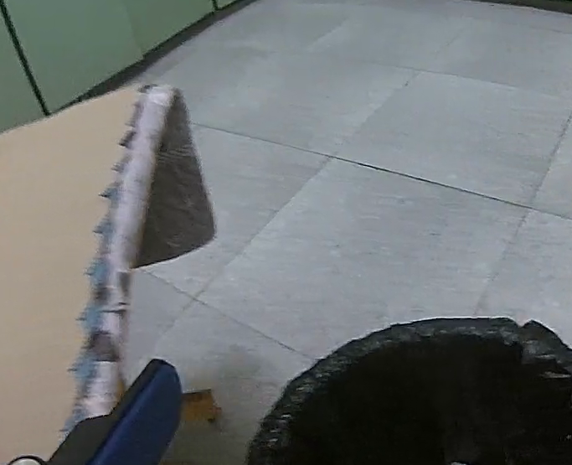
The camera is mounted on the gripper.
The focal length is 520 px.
Need depth of the spot at x=480, y=179 from the camera. In centimetres, please. Answer in JSON. Answer: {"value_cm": 103.6}
Find the distance between the spot at x=394, y=204 and the camera. In centimetres, please. Answer in JSON. Answer: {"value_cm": 104.4}
Check whether the spot at x=275, y=278 lies at a greater depth than the spot at x=393, y=343. Answer in JSON. Answer: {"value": true}
Tell me the distance from the viewpoint to the spot at x=208, y=0. In centimetres, please. Answer in JSON. Answer: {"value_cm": 212.3}
What is the depth value of the spot at x=511, y=158? In centimetres, please. Answer in JSON. Answer: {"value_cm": 106.2}
